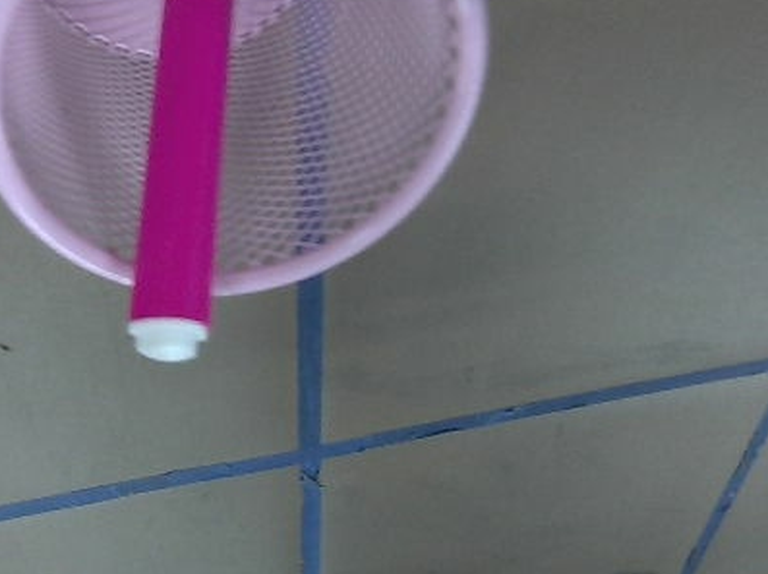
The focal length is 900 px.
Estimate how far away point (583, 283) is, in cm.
35.7
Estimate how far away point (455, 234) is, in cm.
32.5
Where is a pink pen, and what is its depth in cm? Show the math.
Pixel: (171, 300)
Opposite edges: (151, 121), (224, 129)
Size in the image = √((224 - 151)² + (129 - 121)²) = 73 px
True size ≈ 1.4 cm
Depth = focal length · true size / size in the image = 900 · 1.4 / 73 = 17.3 cm
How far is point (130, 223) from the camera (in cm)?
18.6
